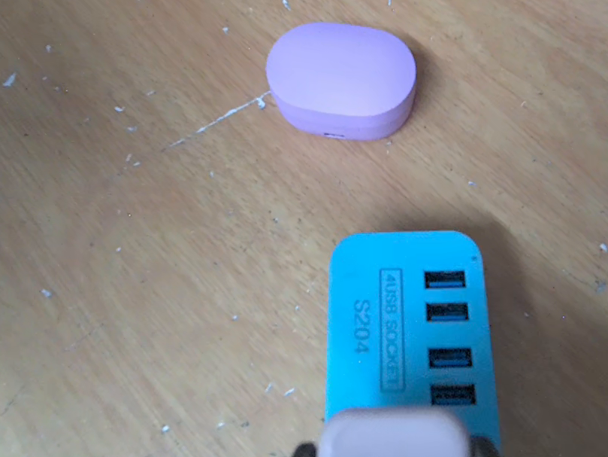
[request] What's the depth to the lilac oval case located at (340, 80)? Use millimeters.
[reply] 198 millimetres
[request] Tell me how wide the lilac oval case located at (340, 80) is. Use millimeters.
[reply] 59 millimetres
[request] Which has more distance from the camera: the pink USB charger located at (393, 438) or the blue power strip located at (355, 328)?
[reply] the blue power strip
